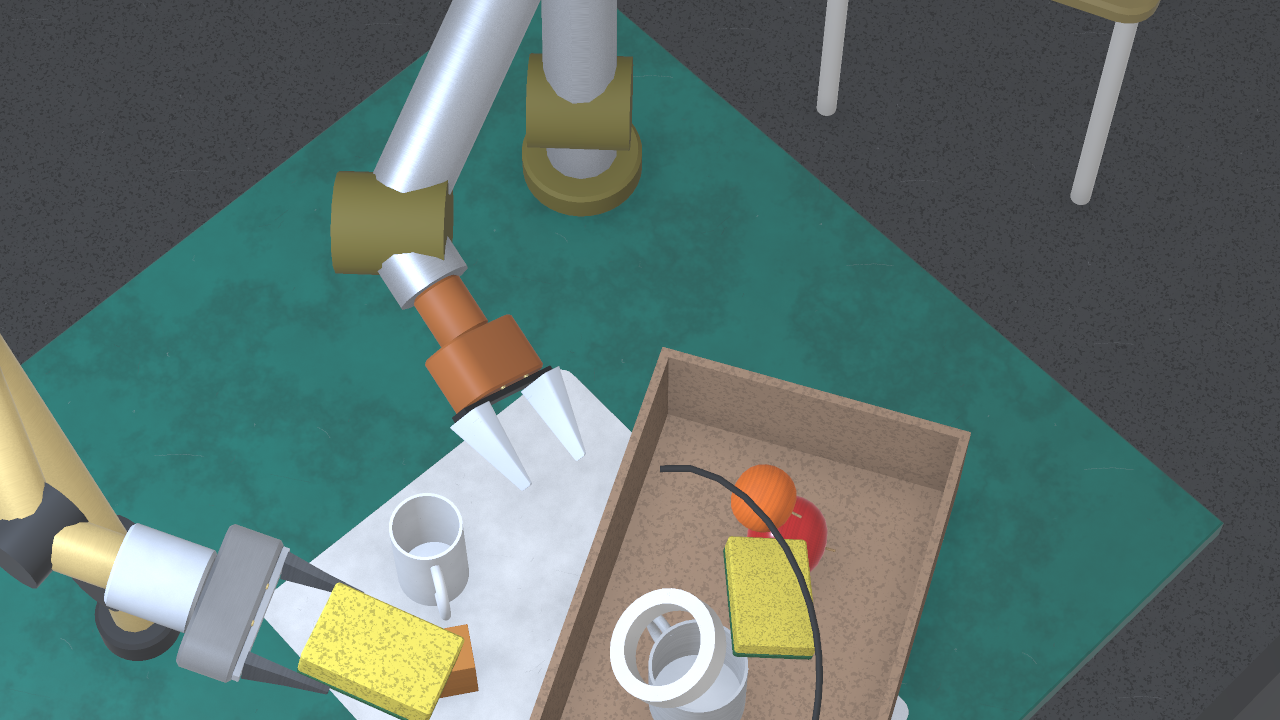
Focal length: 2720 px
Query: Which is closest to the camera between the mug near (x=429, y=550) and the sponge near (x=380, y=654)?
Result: the sponge
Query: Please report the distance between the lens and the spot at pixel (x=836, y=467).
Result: approx. 2.64 m
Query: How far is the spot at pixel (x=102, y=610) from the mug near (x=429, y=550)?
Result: approx. 0.31 m
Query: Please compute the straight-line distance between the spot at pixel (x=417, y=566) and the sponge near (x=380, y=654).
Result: approx. 0.35 m
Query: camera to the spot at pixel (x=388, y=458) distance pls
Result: approx. 2.65 m
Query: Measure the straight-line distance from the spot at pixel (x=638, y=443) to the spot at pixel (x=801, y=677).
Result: approx. 0.27 m
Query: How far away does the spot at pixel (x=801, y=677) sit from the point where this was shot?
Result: approx. 2.53 m
